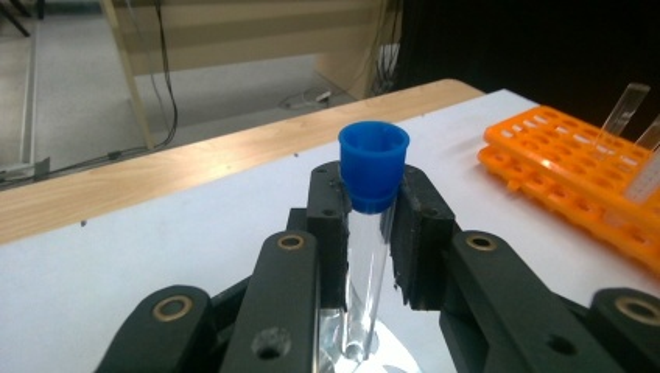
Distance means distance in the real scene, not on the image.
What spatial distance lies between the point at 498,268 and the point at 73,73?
8.732ft

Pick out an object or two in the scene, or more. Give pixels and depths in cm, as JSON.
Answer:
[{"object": "blue cap", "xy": [374, 165], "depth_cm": 8.9}]

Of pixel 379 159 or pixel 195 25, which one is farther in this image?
pixel 195 25

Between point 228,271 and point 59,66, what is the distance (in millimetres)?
2628

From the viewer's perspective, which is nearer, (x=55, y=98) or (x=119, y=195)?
(x=119, y=195)

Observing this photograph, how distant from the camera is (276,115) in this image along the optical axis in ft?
5.77

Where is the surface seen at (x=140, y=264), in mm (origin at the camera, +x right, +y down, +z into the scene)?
(-138, 57, 245)

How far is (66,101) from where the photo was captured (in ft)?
5.87

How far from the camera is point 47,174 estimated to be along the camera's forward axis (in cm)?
133.0

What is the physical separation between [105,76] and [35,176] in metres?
1.00

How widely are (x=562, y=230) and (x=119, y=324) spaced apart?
364 mm

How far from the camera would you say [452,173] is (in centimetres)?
36.5

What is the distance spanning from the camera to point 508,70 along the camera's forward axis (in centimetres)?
114.3

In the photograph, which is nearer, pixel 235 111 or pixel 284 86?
pixel 235 111

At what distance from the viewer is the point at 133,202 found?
321 millimetres

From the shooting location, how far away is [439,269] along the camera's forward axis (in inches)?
3.25

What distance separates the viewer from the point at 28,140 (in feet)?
4.92

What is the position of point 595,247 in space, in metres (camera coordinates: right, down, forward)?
(0.234, 0.054, 0.295)
